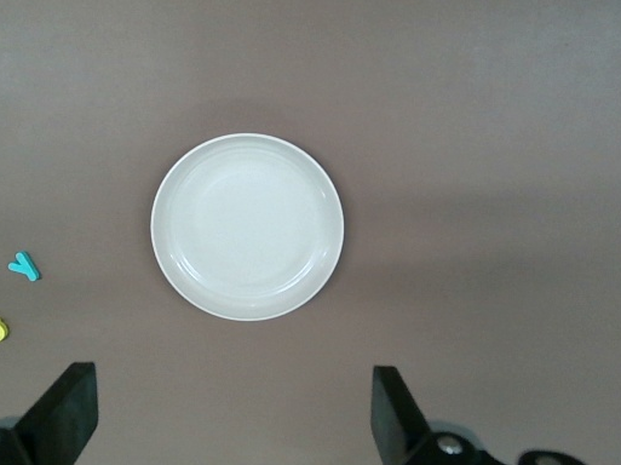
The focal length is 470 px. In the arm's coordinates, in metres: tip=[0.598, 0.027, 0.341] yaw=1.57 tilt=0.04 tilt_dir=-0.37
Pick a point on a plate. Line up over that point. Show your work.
Plate: pixel (248, 220)
Spot straight below the gripper: (260, 212)
Gap right in the image ≈ -0.013 m
Gap up in the image ≈ -0.008 m
Image right, in the arm's axes = (cos(yaw), sin(yaw)) = (cos(1.57), sin(1.57)) = (0.001, 1.000)
Image up, in the arm's axes = (-sin(yaw), cos(yaw)) = (-1.000, 0.001)
Move = gap right · image right + gap up · image up = -0.013 · (0.001, 1.000) + (-0.008) · (-1.000, 0.001) = (0.008, -0.013) m
New position = tip + move = (0.598, 0.027) + (0.008, -0.013) = (0.606, 0.014) m
Distance to move = √(0.008² + (-0.013)²) = 0.015 m
Lined up before moving (within 0.02 m)? 0.015 < 0.02, so yes
